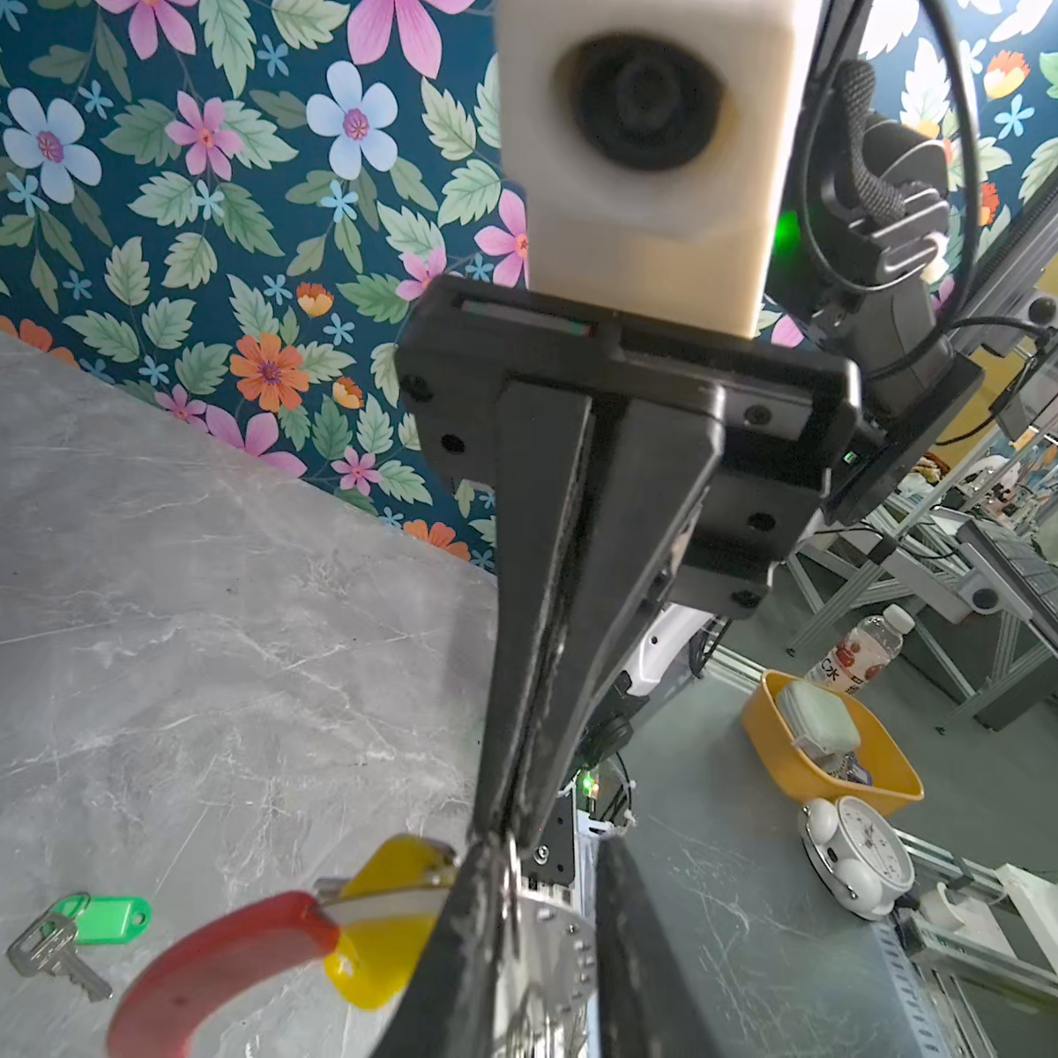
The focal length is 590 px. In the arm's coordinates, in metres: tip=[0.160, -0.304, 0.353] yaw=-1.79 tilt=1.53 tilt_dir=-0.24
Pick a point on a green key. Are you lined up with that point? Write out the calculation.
Green key: at (114, 920)
Going straight down, the gripper lands: below the image
Error right in the image ≈ -0.098 m
Error up in the image ≈ 0.132 m
Image right, in the arm's axes = (cos(yaw), sin(yaw)) = (cos(-1.79), sin(-1.79)) = (-0.217, -0.976)
Image up, in the arm's axes = (-sin(yaw), cos(yaw)) = (0.976, -0.217)
Move = error right × image right + error up × image up = -0.098 × (-0.217, -0.976) + 0.132 × (0.976, -0.217) = (0.150, 0.067) m
New position = tip + move = (0.160, -0.304) + (0.150, 0.067) = (0.310, -0.237) m
Length of the move = √(0.150² + 0.067²) = 0.164 m
Lined up (within 0.02 m)? 0.164 ≥ 0.02, so no
